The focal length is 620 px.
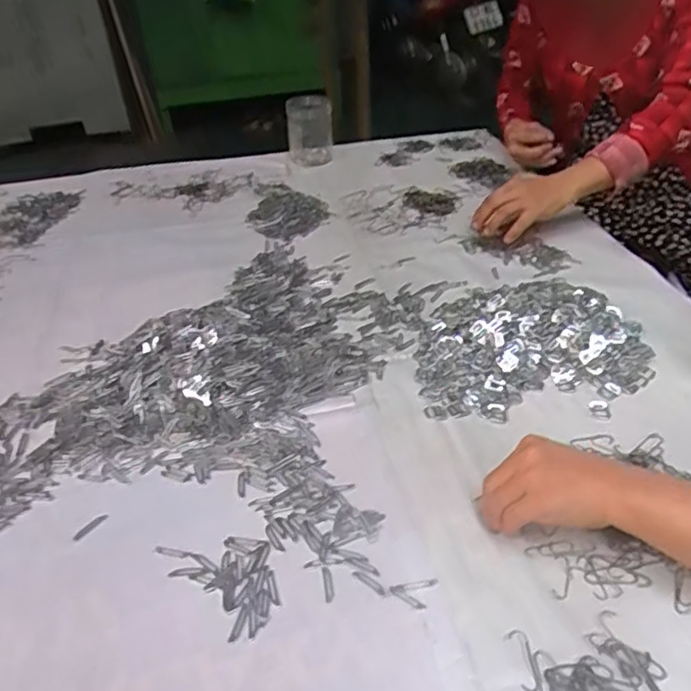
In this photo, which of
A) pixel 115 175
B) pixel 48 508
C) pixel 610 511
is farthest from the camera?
pixel 115 175

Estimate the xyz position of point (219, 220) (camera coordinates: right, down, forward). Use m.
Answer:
(-0.212, -0.210, 1.047)

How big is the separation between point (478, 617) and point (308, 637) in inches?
5.29

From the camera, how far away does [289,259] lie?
3.130 ft

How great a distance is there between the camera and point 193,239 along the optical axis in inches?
39.20

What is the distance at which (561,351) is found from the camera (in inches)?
28.65

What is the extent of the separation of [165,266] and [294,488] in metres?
0.47

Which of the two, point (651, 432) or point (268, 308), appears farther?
point (268, 308)

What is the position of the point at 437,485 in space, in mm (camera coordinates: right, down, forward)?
(88, 133, 594)

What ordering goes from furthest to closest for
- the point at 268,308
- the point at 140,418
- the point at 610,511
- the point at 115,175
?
the point at 115,175
the point at 268,308
the point at 140,418
the point at 610,511

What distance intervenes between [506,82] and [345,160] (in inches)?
14.56

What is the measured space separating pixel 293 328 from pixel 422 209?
398 mm

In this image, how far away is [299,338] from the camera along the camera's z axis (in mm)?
780

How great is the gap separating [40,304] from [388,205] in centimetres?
58.5

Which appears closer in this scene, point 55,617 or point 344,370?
point 55,617

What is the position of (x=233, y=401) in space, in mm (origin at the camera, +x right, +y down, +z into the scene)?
(-122, 61, 680)

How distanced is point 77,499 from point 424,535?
33.0 cm

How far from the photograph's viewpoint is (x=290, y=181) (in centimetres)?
127.6

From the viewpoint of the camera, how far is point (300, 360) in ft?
2.42

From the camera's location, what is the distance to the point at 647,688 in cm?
44.2

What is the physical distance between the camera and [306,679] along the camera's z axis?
0.46m

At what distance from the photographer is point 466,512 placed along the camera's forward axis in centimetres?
57.3

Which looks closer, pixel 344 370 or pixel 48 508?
pixel 48 508
